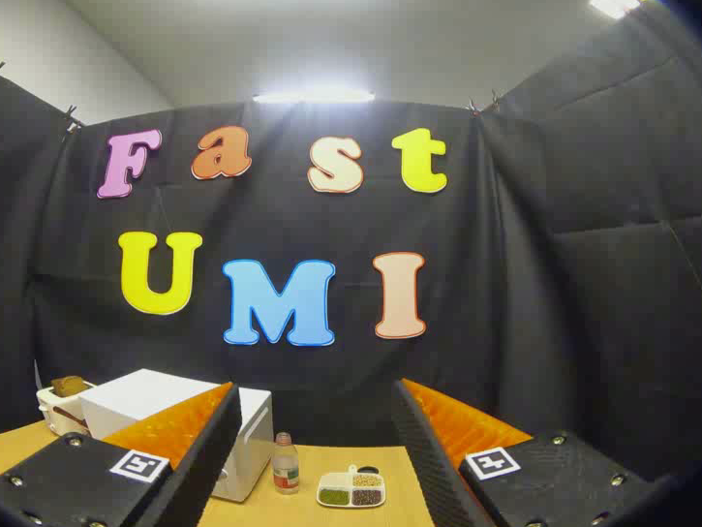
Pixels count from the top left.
How much distance separates the camera from pixel (x=543, y=385)? (Unit: cm)
66.7 centimetres
So how far away from us is pixel (x=380, y=130) in this picture? (Unit: cm)
106.4 centimetres
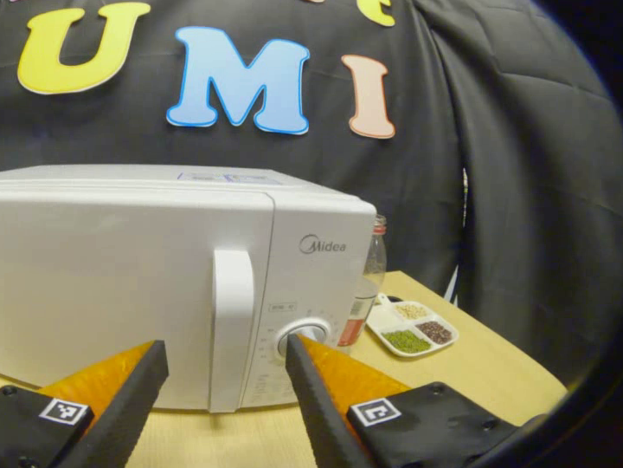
How much distance separates the camera from pixel (x=3, y=220)? (Unit: cm)
9.2 centimetres
So how far away from us is pixel (x=327, y=96) in this picture? (Unit: cm)
70.4 centimetres
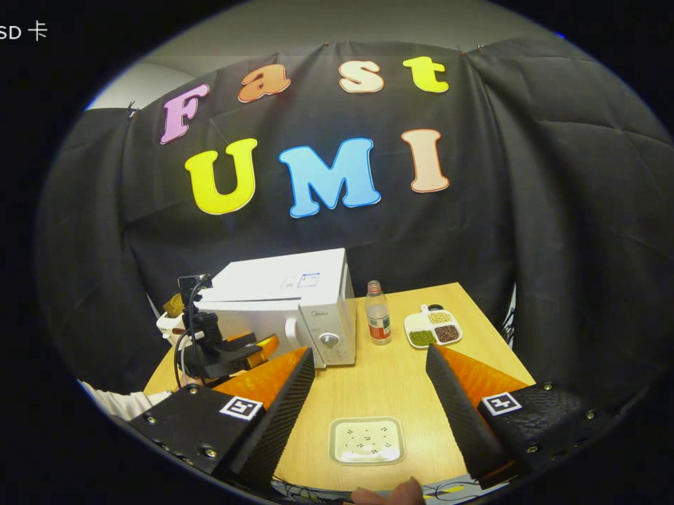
How much distance separates the camera from pixel (x=206, y=229)? (Unit: cm)
83.8 centimetres
So how far away from us is pixel (x=426, y=247) in this picture? (Unit: cm)
85.2 centimetres
